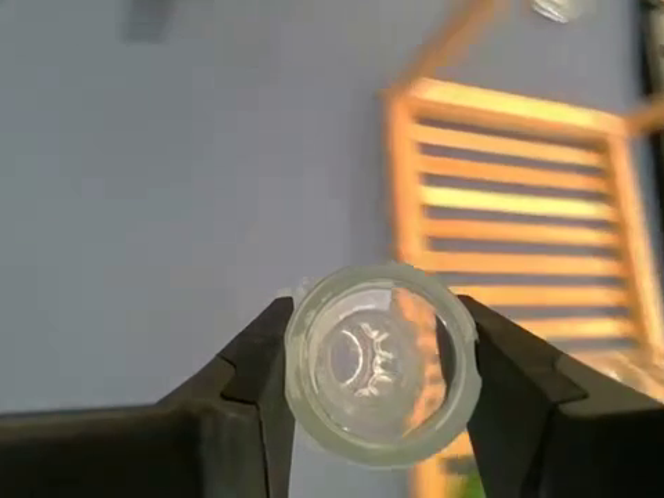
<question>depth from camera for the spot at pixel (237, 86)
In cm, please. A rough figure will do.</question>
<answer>roughly 33 centimeters</answer>
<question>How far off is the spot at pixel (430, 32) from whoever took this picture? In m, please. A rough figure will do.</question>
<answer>roughly 0.41 meters</answer>
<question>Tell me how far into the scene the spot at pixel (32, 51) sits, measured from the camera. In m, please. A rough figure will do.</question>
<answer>roughly 0.29 meters</answer>
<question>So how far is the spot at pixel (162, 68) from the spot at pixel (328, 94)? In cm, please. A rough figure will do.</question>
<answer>roughly 12 centimeters</answer>
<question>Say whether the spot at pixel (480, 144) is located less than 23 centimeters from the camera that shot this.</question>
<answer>no</answer>
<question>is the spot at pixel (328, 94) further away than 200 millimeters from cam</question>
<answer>yes</answer>
